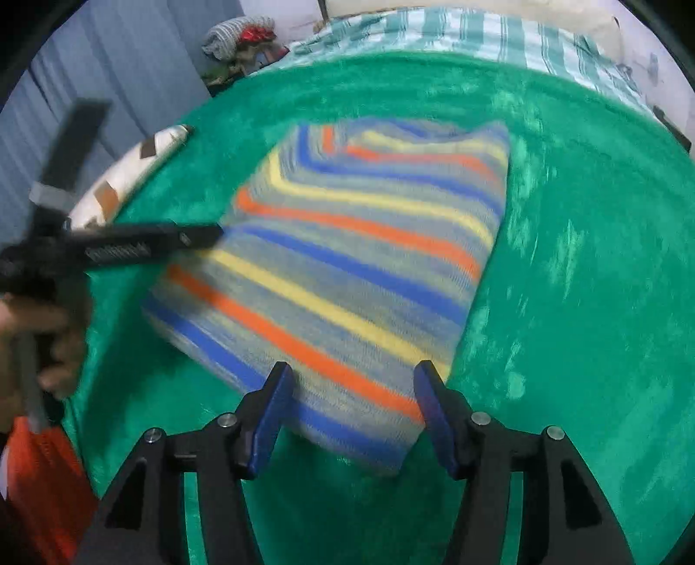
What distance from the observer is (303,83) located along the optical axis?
416mm

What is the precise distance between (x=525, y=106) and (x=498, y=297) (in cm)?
29.3

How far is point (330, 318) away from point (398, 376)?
43 mm

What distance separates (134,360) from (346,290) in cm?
16.5

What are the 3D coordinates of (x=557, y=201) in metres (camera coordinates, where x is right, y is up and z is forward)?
(0.148, 0.071, 0.139)

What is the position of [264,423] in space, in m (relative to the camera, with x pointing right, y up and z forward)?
(-0.027, -0.038, 0.074)

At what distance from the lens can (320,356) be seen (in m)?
0.122

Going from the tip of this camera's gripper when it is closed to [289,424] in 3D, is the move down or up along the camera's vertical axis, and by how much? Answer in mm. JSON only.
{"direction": "down", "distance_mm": 21}

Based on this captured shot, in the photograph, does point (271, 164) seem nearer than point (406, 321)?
No

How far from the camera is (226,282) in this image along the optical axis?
154mm

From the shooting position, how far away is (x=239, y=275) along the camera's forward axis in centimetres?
15.4

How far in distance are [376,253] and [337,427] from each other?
0.288 feet

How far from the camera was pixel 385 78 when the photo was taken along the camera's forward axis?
1.074 ft

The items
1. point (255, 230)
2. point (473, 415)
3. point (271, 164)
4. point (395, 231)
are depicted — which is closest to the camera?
point (473, 415)

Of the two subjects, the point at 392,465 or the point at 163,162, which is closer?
the point at 392,465

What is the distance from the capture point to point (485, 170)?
0.473ft

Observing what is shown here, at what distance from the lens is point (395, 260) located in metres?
0.134

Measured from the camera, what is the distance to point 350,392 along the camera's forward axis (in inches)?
4.43

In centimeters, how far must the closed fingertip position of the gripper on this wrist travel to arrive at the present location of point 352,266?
5.4

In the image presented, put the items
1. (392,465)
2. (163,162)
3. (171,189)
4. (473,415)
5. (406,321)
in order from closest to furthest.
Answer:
(473,415), (392,465), (406,321), (171,189), (163,162)

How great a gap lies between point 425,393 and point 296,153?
0.218 m

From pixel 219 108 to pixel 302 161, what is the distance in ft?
2.041

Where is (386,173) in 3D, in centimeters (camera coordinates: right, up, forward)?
(2.5, 8.7, 16.8)

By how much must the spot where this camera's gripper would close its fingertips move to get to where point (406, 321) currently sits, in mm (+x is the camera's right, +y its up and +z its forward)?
(24, 26, -9)

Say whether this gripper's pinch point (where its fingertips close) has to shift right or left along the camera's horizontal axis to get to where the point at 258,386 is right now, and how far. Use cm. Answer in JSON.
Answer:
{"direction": "left", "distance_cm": 4.6}

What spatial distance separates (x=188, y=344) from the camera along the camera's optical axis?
13.7cm

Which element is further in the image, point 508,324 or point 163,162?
point 163,162
